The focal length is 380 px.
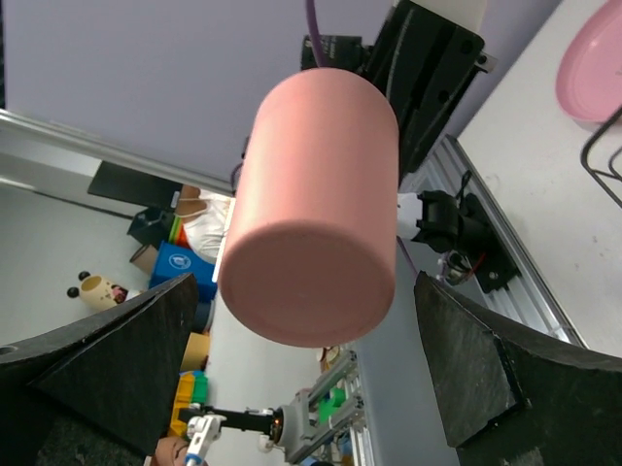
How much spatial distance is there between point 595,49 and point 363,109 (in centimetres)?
57.5

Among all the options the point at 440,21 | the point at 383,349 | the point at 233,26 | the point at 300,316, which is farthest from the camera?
the point at 383,349

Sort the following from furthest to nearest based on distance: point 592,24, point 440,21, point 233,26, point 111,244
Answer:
point 111,244
point 233,26
point 592,24
point 440,21

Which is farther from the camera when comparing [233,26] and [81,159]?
[81,159]

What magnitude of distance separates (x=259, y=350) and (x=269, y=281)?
245.3 cm

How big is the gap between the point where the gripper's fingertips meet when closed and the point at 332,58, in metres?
0.232

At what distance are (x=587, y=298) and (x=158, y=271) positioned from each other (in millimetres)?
2619

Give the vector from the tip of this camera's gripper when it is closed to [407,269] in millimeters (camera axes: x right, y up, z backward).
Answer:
(205, -68, -706)

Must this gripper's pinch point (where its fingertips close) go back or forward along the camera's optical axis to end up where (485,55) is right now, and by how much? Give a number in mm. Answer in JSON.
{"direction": "forward", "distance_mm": 98}

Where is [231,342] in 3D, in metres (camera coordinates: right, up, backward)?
(-0.553, -0.708, -2.425)

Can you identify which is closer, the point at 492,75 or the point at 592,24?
the point at 592,24

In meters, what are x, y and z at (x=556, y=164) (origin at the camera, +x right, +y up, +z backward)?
(0.361, 0.101, -0.575)

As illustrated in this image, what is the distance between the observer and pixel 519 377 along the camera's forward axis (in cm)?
7.0

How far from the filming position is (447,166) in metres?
0.820

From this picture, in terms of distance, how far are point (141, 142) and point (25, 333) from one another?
213.9 cm

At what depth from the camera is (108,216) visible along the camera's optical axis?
295.9cm

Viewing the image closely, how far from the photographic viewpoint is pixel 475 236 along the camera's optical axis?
63.4 cm

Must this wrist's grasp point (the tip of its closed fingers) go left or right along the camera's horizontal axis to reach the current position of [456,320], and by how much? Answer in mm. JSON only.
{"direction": "right", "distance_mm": 42}

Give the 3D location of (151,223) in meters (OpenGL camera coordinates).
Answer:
(-1.282, 0.055, -2.911)

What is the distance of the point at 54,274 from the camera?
2514 millimetres

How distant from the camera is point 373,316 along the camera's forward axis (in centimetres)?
13.4

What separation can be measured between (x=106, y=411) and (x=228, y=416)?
982mm

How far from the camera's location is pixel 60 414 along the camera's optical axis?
0.071m

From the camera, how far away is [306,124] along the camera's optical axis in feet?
0.519

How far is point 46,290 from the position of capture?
7.969 ft

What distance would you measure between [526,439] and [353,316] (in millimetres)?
70

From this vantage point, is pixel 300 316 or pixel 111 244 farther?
pixel 111 244
